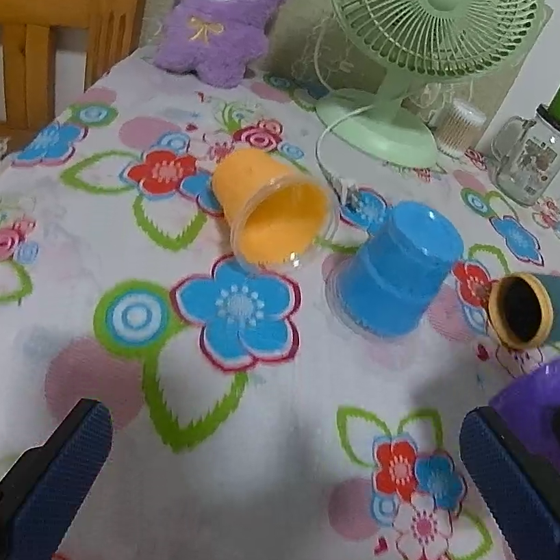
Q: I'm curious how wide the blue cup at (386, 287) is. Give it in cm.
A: 5.9 centimetres
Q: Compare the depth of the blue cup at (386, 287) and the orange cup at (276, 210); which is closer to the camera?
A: the blue cup
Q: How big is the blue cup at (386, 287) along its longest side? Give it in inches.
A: 3.6 inches
